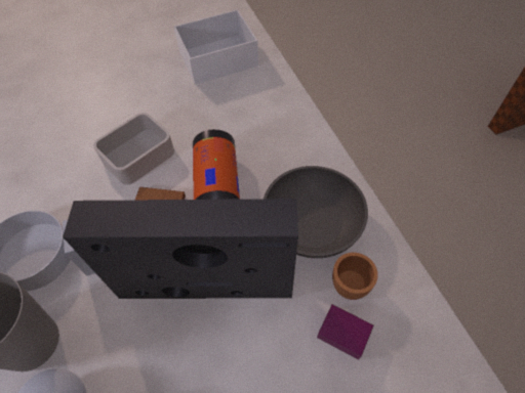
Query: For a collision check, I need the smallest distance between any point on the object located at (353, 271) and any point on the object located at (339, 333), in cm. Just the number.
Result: 1.6
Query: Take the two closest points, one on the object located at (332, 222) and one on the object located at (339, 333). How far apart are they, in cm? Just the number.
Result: 5.5
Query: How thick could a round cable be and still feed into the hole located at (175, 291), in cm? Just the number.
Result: 3.3
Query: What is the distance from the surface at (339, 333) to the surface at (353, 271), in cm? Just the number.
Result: 8.6
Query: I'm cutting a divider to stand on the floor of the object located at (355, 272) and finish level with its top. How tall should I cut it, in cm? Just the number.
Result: 3.5
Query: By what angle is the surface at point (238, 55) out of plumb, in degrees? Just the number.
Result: 0
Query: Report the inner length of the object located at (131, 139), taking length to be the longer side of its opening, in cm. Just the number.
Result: 8.7
